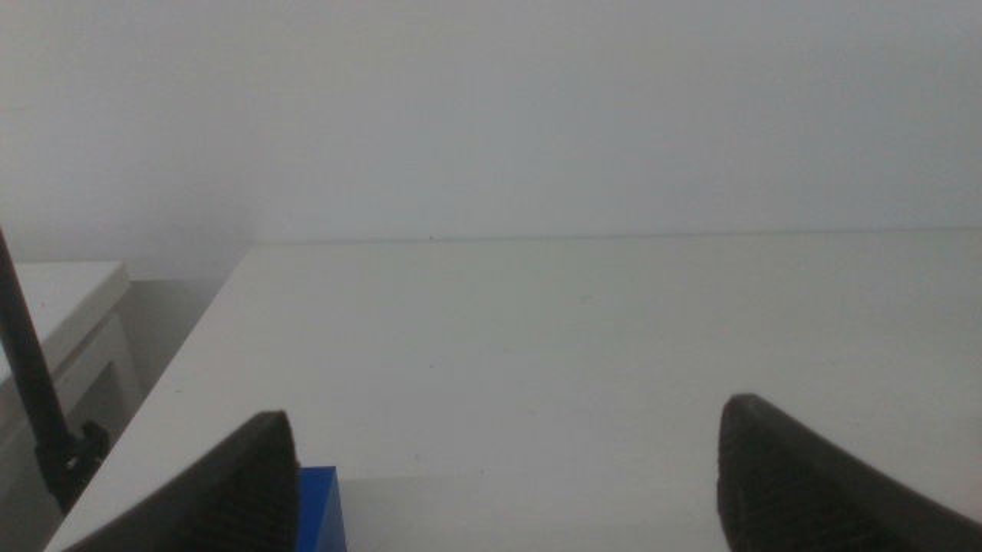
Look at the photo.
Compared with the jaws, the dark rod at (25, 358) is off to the left.
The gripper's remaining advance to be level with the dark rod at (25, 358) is 11 inches.
